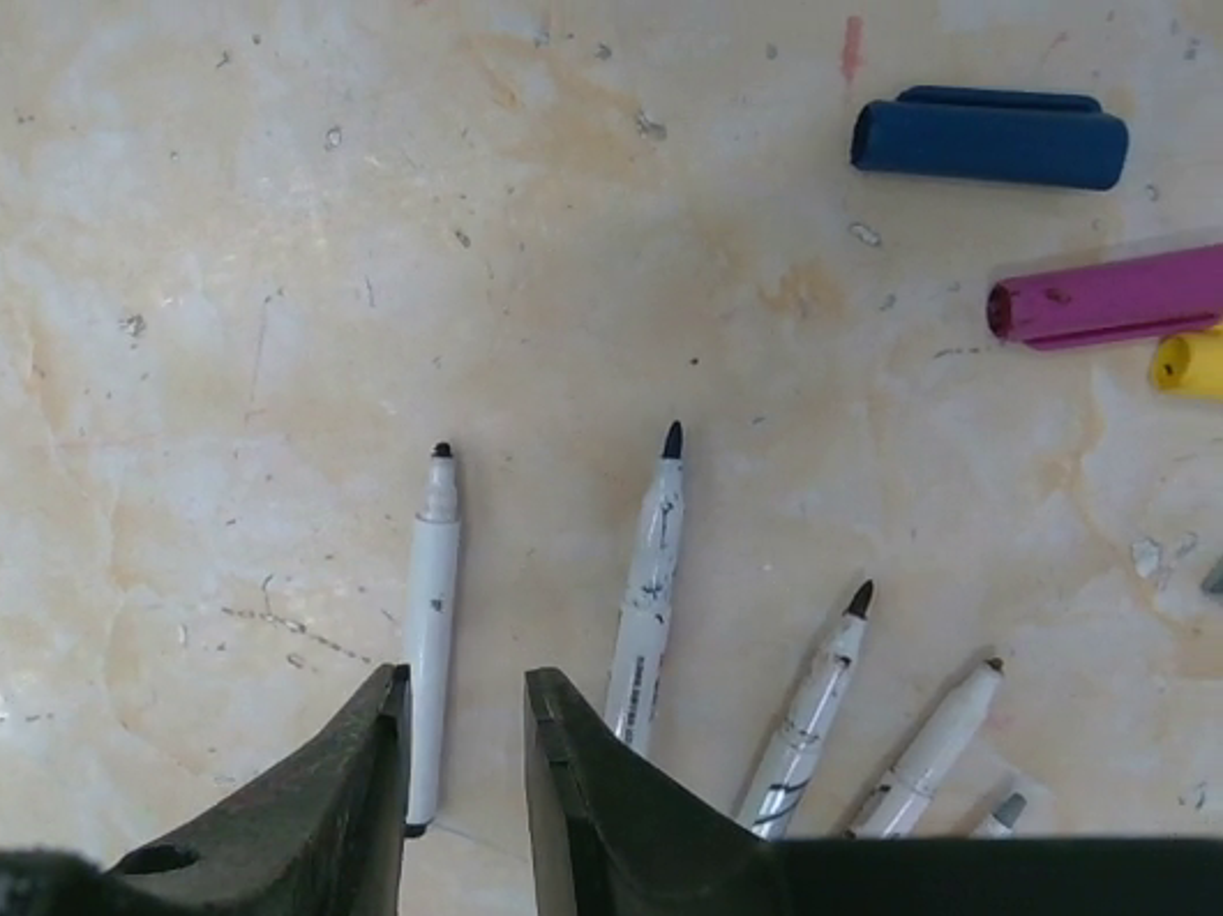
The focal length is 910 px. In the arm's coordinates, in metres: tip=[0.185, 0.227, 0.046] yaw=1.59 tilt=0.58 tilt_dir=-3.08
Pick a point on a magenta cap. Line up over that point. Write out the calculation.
Magenta cap: pixel (1164, 294)
Going straight down, the gripper lands at: (478, 600)
Offset right in the picture: about 0.116 m
Offset up in the picture: about 0.063 m
Picture right, in the arm's axes = (cos(yaw), sin(yaw)) = (cos(1.59), sin(1.59)) = (-0.019, 1.000)
Picture up, in the arm's axes = (-sin(yaw), cos(yaw)) = (-1.000, -0.019)
Move = offset right * picture right + offset up * picture up = 0.116 * (-0.019, 1.000) + 0.063 * (-1.000, -0.019) = (-0.065, 0.115) m
New position = tip + move = (0.185, 0.227) + (-0.065, 0.115) = (0.120, 0.342) m
Distance to move = sqrt((-0.065)^2 + 0.115^2) = 0.132 m
Lined up before the move (within 0.02 m)? 0.132 >= 0.02, so no
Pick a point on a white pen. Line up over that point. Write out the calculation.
White pen: pixel (794, 753)
Going straight down, the gripper lands at: (478, 600)
Offset right in the picture: about 0.064 m
Offset up in the picture: about -0.027 m
Picture right, in the arm's axes = (cos(yaw), sin(yaw)) = (cos(1.59), sin(1.59)) = (-0.019, 1.000)
Picture up, in the arm's axes = (-sin(yaw), cos(yaw)) = (-1.000, -0.019)
Move = offset right * picture right + offset up * picture up = 0.064 * (-0.019, 1.000) + (-0.027) * (-1.000, -0.019) = (0.026, 0.065) m
New position = tip + move = (0.185, 0.227) + (0.026, 0.065) = (0.211, 0.292) m
Distance to move = sqrt(0.026^2 + 0.065^2) = 0.070 m
Lined up before the move (within 0.02 m)? 0.070 >= 0.02, so no
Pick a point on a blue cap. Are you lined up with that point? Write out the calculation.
Blue cap: pixel (1060, 141)
Going straight down, the gripper lands at: (478, 600)
Offset right in the picture: about 0.094 m
Offset up in the picture: about 0.086 m
Picture right, in the arm's axes = (cos(yaw), sin(yaw)) = (cos(1.59), sin(1.59)) = (-0.019, 1.000)
Picture up, in the arm's axes = (-sin(yaw), cos(yaw)) = (-1.000, -0.019)
Move = offset right * picture right + offset up * picture up = 0.094 * (-0.019, 1.000) + 0.086 * (-1.000, -0.019) = (-0.088, 0.092) m
New position = tip + move = (0.185, 0.227) + (-0.088, 0.092) = (0.097, 0.319) m
Distance to move = sqrt((-0.088)^2 + 0.092^2) = 0.127 m
Lined up (within 0.02 m)? 0.127 >= 0.02, so no
